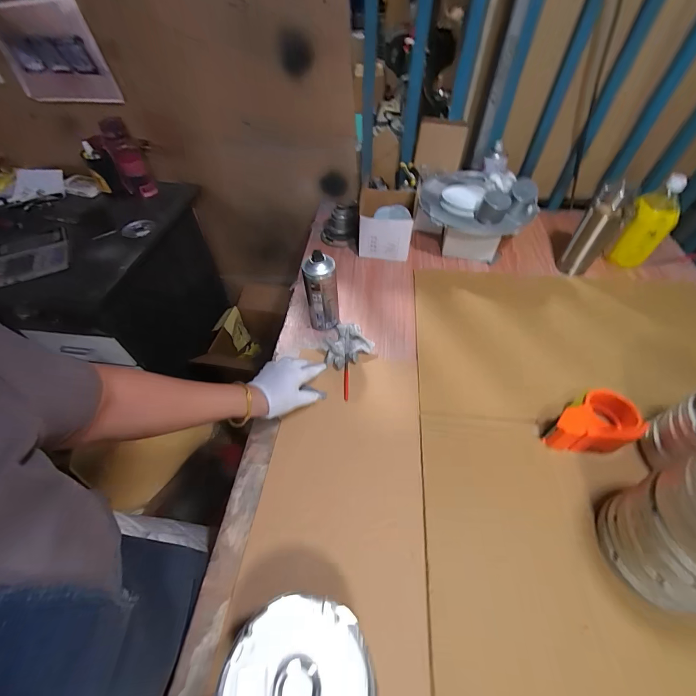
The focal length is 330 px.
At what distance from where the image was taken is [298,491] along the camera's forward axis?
51.4 centimetres

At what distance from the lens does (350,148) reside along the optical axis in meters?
0.869

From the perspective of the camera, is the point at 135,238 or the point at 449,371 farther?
the point at 135,238

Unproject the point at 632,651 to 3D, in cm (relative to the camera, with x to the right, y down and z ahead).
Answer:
(33.1, 35.4, 37.9)

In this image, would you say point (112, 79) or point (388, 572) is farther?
point (112, 79)

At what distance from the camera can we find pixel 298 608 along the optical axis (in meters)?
0.336

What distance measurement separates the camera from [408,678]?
372mm

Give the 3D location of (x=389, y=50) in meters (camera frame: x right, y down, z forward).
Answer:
(0.137, -0.975, 1.068)

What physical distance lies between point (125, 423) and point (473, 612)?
0.480 m

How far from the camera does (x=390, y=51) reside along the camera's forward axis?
1.071 m

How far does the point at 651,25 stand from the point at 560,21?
0.640 feet

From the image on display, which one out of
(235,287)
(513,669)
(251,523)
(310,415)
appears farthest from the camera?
(235,287)

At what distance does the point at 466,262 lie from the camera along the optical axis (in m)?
0.831

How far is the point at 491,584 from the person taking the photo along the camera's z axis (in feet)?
1.396

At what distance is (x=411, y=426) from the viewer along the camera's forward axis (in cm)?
56.7

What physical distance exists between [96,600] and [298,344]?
51.5cm

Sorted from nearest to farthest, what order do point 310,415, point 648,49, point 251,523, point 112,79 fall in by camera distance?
point 251,523, point 310,415, point 648,49, point 112,79

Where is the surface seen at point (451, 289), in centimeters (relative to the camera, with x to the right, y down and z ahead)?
(24.0, -13.6, 75.7)

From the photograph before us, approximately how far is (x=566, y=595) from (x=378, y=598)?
240 millimetres

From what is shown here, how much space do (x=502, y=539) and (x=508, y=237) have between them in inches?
29.00

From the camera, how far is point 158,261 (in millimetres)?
986

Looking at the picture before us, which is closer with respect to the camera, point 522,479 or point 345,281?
point 522,479

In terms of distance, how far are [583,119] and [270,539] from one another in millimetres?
1161
